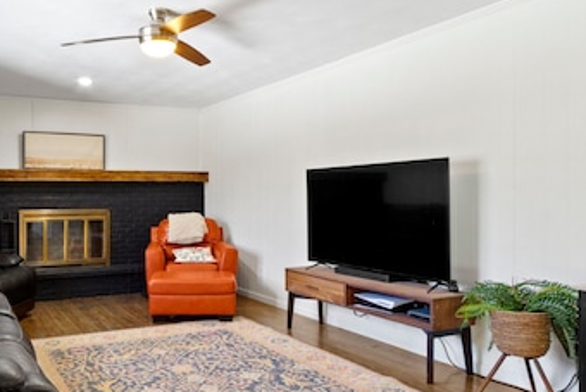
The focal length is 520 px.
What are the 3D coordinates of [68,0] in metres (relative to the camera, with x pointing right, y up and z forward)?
(-1.33, 1.16, 2.92)

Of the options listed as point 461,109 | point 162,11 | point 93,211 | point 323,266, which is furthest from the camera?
point 93,211

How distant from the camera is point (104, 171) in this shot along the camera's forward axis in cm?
582

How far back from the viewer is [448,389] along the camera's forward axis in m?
3.35

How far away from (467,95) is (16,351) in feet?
10.3

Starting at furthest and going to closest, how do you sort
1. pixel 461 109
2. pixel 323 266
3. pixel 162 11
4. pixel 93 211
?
pixel 93 211 → pixel 323 266 → pixel 461 109 → pixel 162 11

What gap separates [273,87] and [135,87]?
1.43 meters

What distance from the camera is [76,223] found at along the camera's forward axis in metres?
5.79

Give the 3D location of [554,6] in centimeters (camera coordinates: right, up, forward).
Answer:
(144, 108, 331)

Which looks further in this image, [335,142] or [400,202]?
[335,142]

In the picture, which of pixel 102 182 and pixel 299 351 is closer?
pixel 299 351

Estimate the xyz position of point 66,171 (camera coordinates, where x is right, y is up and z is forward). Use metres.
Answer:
(-2.56, 0.27, 5.58)

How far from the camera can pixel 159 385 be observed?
3.05 m

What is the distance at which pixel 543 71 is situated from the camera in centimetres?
338

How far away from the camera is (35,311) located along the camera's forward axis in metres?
4.90

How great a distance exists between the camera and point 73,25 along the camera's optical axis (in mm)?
3317

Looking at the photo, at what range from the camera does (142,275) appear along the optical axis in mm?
6145

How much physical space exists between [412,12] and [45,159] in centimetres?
413

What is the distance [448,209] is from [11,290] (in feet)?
11.9

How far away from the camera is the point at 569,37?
3.26 meters

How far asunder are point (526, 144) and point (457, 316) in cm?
111

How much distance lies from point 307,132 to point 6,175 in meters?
3.23

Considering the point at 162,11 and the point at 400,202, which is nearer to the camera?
the point at 162,11
